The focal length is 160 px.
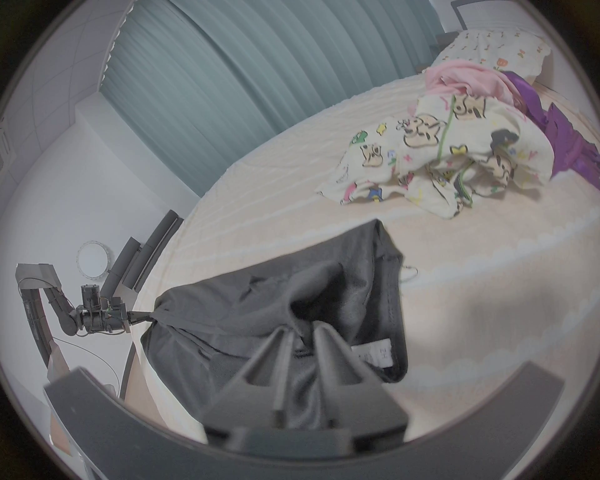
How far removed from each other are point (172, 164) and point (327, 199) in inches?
106.02

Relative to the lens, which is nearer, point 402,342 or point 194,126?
point 402,342

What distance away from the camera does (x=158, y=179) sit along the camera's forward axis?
176.8 cm

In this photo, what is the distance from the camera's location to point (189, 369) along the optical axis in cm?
16.5

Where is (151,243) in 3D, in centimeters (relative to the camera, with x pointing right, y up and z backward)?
(-193.2, -3.9, -164.9)

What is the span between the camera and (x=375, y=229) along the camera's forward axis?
0.477 ft

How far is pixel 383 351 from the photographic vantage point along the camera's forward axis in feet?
0.320

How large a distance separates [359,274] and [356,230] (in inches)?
1.83

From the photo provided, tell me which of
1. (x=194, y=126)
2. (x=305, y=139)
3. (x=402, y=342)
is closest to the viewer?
(x=402, y=342)

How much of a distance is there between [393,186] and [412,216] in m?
0.043

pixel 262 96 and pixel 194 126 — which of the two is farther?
pixel 194 126

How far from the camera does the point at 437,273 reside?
10.8cm

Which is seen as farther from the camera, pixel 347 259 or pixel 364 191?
pixel 364 191

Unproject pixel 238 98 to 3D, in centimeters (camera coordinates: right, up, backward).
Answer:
(-56.5, 130.9, -114.3)

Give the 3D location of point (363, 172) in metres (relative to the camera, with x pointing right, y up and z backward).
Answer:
(0.082, 0.086, -0.189)

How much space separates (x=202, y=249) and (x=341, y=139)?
0.495 m

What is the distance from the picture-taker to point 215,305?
208mm

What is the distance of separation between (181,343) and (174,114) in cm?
229.8

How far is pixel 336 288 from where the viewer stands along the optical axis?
12.9 centimetres

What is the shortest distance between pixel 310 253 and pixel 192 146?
2325 millimetres

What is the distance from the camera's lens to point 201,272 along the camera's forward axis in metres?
0.347

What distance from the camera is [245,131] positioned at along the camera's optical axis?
1418mm

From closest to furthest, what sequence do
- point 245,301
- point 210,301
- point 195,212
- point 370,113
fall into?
point 245,301 < point 210,301 < point 370,113 < point 195,212
